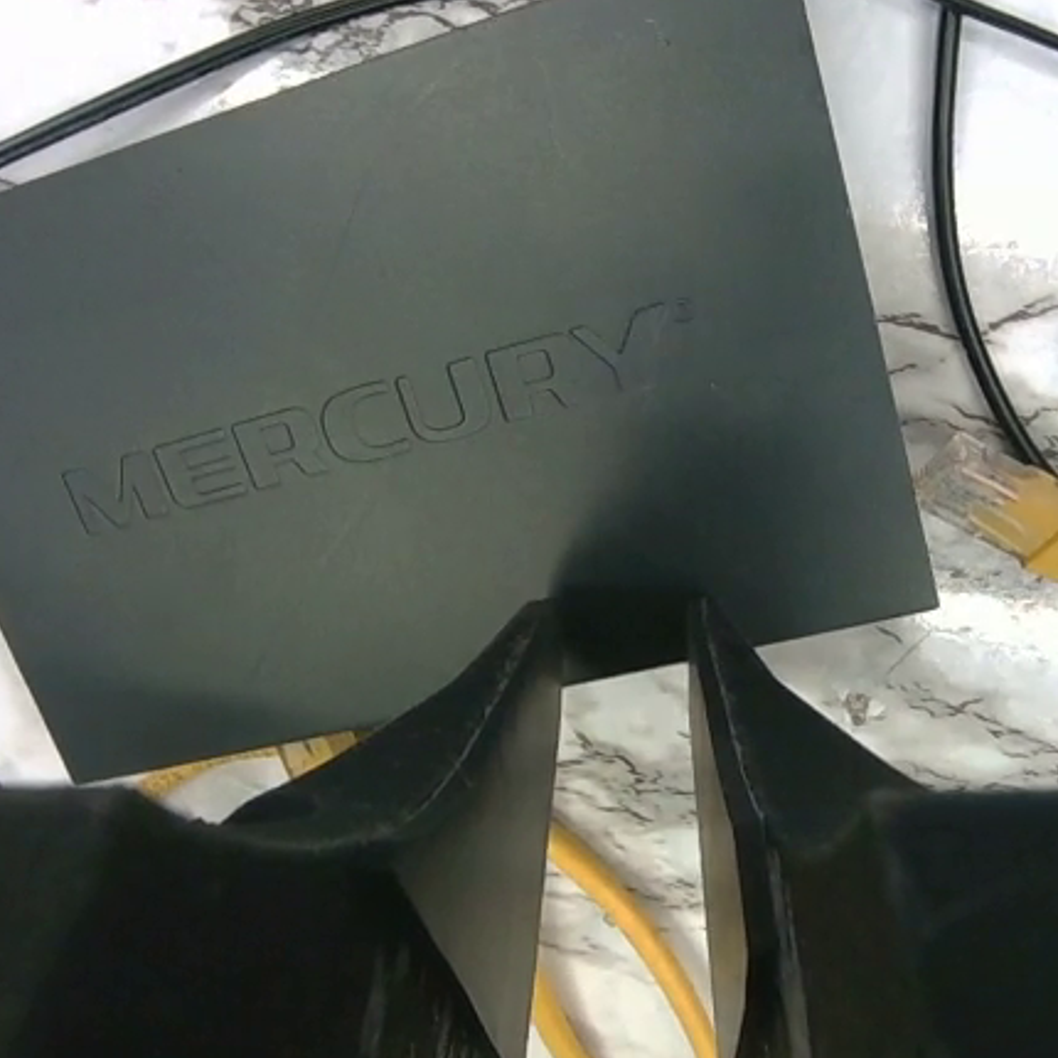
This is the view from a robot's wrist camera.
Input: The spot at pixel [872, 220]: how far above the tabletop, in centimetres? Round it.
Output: Around 0 centimetres.
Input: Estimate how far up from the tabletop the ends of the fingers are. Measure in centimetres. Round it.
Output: Around 3 centimetres.
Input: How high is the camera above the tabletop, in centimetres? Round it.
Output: Around 17 centimetres.
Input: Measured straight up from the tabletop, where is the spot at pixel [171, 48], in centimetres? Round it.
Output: Around 0 centimetres.
